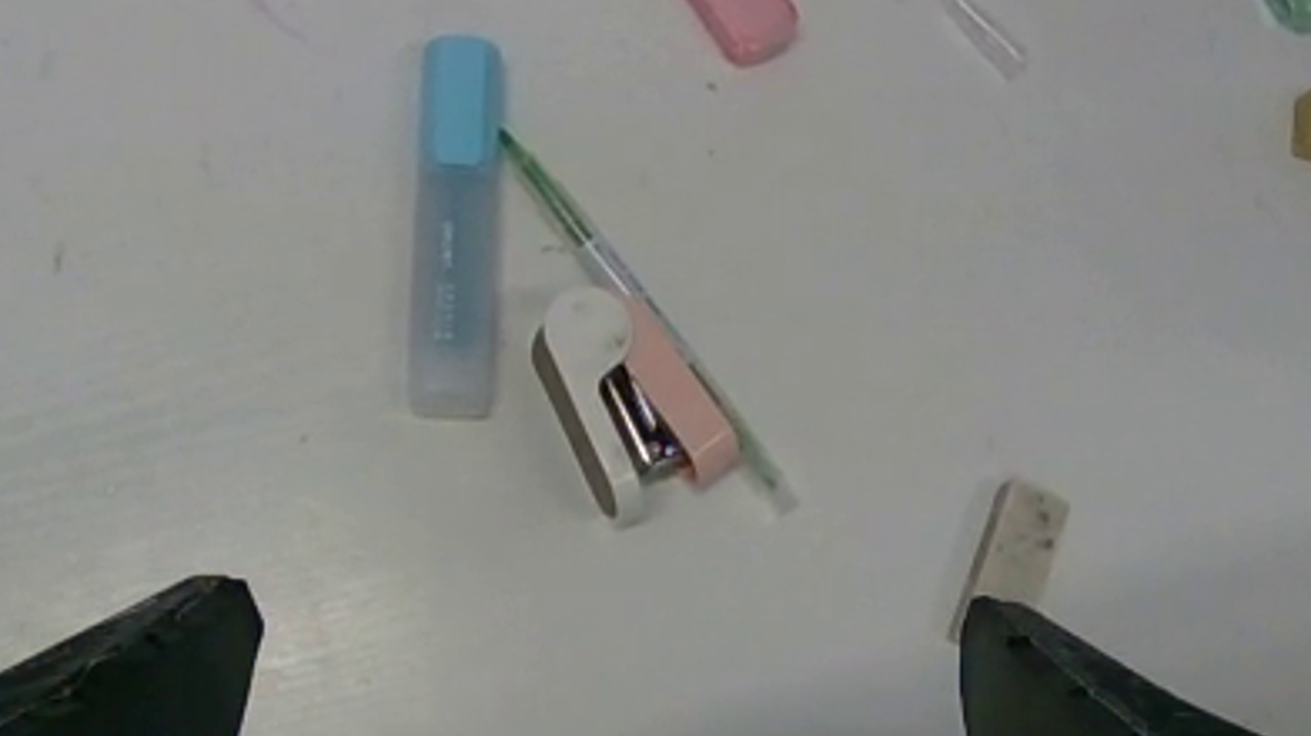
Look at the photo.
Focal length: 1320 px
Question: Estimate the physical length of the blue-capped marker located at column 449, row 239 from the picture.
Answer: I'd say 11.4 cm.

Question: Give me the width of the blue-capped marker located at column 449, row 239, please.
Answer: I'd say 2.5 cm.

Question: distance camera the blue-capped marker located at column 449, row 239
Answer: 38.3 cm.

